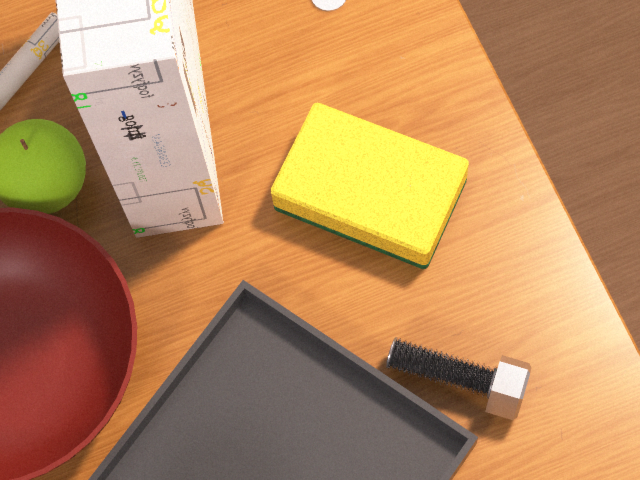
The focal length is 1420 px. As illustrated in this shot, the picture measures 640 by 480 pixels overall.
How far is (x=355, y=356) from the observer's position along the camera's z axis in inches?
32.97

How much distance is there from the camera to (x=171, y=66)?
70.0 centimetres

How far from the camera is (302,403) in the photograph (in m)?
0.843

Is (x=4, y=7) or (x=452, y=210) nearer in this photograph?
(x=452, y=210)

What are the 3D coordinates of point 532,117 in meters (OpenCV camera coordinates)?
(0.285, -0.164, 1.902)

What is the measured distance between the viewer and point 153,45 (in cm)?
69.5

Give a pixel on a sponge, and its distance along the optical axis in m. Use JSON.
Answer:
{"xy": [370, 185], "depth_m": 0.865}

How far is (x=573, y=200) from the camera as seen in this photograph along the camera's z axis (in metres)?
1.854

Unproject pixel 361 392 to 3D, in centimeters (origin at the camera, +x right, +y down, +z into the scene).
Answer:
(2.5, 9.1, 84.4)

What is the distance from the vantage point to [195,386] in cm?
85.0

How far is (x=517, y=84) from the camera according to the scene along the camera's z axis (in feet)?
6.302

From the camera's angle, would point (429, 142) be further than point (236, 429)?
Yes

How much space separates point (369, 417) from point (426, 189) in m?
0.142

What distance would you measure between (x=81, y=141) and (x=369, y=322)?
22.3cm

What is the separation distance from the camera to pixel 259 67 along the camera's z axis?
0.931m

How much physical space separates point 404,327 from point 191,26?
23.0 cm

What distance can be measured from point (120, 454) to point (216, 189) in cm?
17.0

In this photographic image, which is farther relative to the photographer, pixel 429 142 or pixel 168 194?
pixel 429 142
